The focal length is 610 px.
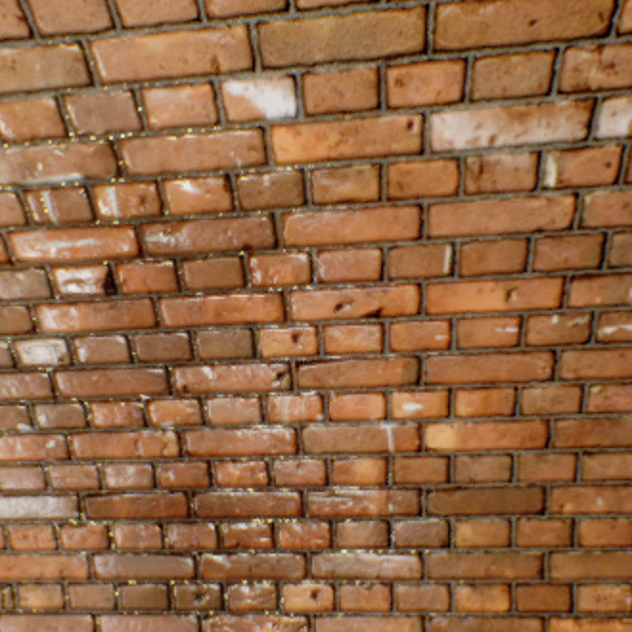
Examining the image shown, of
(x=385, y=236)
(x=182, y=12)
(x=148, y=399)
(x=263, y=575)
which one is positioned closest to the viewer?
(x=182, y=12)

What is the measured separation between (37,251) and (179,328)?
366mm

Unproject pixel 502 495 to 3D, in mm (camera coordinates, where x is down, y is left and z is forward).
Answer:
(468, -479, 1581)

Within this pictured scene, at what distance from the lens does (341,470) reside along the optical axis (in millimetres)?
1588

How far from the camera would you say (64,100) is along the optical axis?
1.21m

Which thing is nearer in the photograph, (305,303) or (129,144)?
(129,144)

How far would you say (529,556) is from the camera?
5.26 ft

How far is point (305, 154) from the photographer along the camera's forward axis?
1.26 m

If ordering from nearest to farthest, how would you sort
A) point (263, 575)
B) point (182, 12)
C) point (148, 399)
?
point (182, 12)
point (148, 399)
point (263, 575)

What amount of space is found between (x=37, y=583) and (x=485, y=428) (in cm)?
134

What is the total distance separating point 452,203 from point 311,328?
0.43 meters

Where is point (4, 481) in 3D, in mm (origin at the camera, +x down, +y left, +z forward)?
(468, 875, 1657)

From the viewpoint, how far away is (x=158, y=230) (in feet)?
4.47

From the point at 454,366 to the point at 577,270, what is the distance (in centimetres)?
34

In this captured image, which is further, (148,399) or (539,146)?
(148,399)

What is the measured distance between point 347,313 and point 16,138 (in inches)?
31.4

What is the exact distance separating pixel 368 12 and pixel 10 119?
0.73 metres

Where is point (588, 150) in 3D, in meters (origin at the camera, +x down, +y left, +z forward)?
(-0.32, -0.53, 1.25)

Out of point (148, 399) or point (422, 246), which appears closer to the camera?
point (422, 246)

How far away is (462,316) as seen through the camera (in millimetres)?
1435

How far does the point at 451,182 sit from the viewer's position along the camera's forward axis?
129cm

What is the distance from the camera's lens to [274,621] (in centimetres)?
166

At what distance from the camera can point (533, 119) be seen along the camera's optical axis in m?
1.22
